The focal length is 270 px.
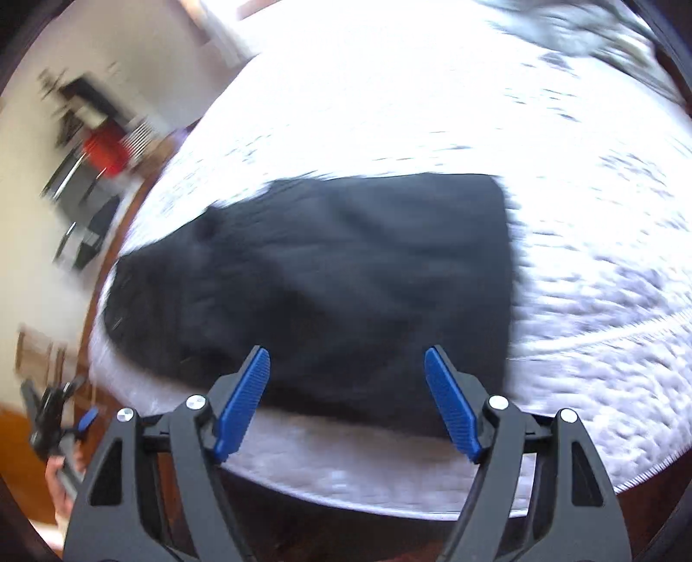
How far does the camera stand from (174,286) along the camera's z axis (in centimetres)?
31.3

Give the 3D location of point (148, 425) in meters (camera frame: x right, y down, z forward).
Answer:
(-0.068, 0.048, 0.062)

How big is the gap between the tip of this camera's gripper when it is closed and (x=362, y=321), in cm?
9.1

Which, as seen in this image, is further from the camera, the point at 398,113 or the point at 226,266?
the point at 398,113

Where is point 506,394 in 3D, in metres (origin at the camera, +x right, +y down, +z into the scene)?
(0.134, 0.094, 0.183)

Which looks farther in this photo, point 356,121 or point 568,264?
point 356,121

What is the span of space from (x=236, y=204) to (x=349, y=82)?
18.76 inches

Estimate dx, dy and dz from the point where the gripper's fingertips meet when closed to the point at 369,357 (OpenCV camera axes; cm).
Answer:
(1.6, 2.4, 8.4)

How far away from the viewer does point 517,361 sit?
19.1cm

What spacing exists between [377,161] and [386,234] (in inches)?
6.94

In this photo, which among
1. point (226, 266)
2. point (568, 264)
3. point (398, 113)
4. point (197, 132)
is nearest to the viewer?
point (568, 264)

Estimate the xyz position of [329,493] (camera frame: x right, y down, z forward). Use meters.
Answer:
(-0.018, 0.198, 0.194)

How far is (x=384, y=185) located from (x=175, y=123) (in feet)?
9.078

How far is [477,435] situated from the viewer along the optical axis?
0.063 meters

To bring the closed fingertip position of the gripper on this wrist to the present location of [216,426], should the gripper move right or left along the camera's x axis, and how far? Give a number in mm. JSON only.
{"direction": "left", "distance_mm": 41}

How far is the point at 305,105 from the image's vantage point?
1.724 feet

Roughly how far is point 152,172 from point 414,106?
2.276 metres

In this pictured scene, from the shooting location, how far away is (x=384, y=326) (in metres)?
0.214

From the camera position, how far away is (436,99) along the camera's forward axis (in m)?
0.383

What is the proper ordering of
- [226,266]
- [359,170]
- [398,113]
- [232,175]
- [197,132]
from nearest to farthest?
[226,266], [359,170], [398,113], [232,175], [197,132]

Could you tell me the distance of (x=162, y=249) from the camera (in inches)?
13.82

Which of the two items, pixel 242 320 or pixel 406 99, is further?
pixel 406 99

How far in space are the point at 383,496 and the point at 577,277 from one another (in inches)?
10.70

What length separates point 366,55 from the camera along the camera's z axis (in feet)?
2.008

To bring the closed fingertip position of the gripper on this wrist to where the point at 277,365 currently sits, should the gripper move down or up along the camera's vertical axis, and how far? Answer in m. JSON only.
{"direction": "down", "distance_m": 0.040}

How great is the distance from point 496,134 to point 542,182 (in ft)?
0.368

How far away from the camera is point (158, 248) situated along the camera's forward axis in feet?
1.178
